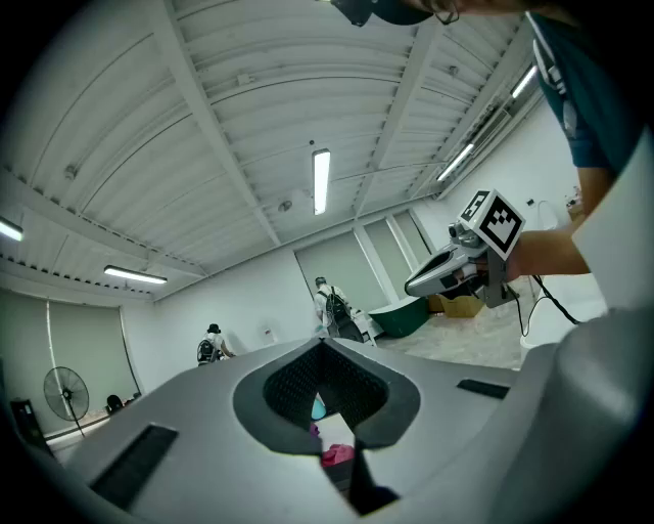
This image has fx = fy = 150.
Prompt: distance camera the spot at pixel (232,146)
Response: approximately 3.9 feet

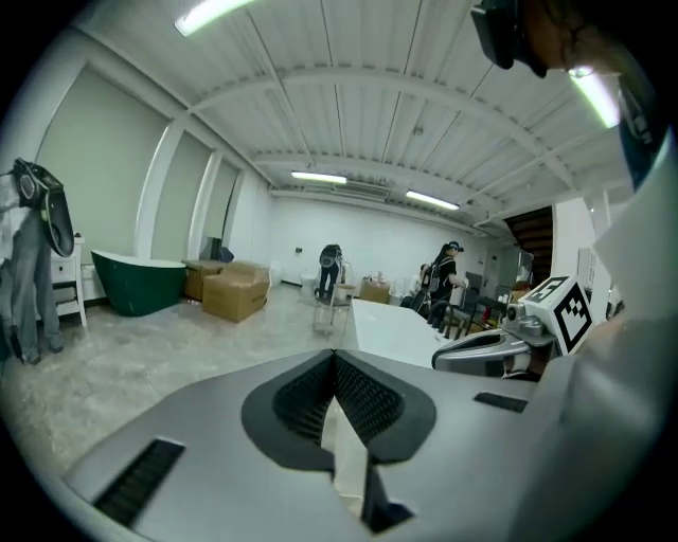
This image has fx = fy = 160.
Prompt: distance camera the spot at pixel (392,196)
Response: approximately 13.9 feet

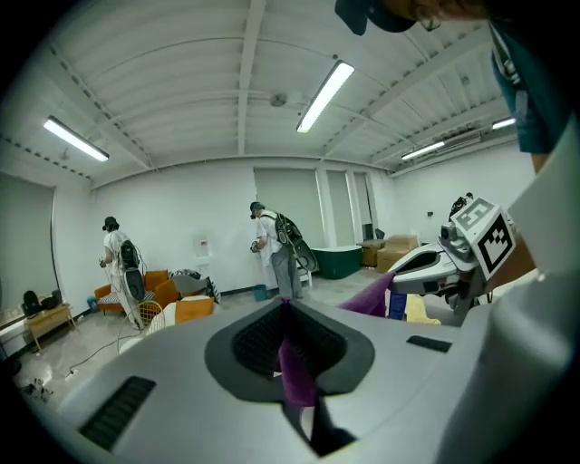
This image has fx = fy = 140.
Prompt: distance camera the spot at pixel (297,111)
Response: approximately 5.8 feet

